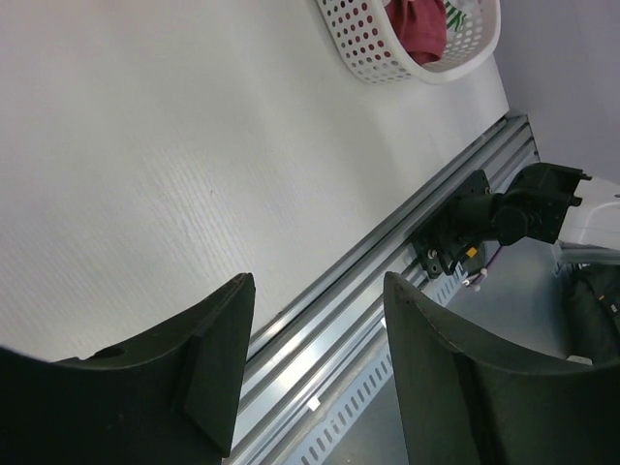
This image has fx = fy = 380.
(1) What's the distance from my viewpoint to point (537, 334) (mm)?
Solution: Around 683 mm.
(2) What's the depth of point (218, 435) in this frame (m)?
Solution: Around 0.099 m.
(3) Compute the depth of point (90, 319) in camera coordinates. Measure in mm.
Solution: Around 260 mm.
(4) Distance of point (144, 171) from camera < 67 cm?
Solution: Yes.
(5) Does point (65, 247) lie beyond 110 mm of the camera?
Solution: Yes.
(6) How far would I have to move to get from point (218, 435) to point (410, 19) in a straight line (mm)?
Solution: Around 430 mm.
